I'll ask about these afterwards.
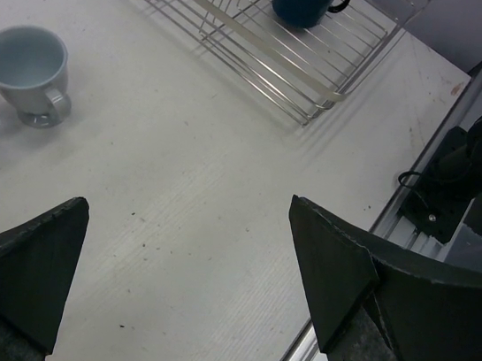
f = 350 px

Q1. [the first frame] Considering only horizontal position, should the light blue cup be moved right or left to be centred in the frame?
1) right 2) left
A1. 1

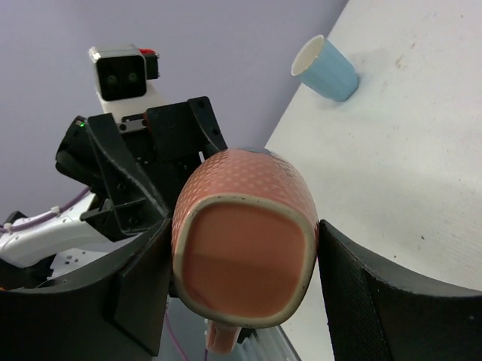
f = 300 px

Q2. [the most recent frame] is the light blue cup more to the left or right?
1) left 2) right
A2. 2

